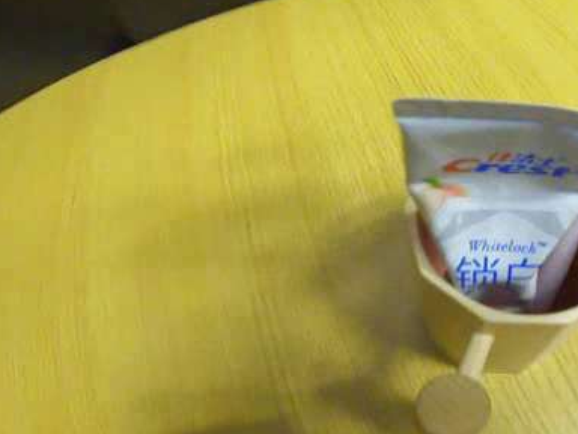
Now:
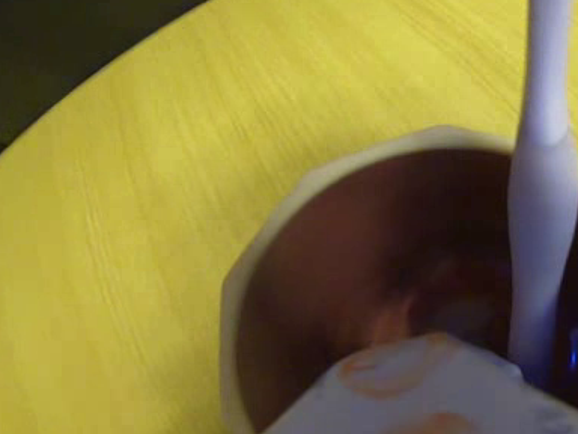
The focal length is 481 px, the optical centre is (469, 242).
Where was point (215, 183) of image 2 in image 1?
[363, 113]
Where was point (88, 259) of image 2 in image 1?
[209, 150]
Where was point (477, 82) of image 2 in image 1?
out of view
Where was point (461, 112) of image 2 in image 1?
out of view
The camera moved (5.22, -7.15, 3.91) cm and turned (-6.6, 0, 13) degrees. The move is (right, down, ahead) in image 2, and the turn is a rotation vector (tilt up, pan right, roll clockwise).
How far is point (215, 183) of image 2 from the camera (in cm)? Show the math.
Same point in image 1: (363, 113)
Lens distortion: too large to triangulate
Depth by eye ≈ 24.5 cm
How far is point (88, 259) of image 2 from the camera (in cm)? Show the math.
Same point in image 1: (209, 150)
Lens distortion: too large to triangulate
Depth by eye ≈ 23.0 cm
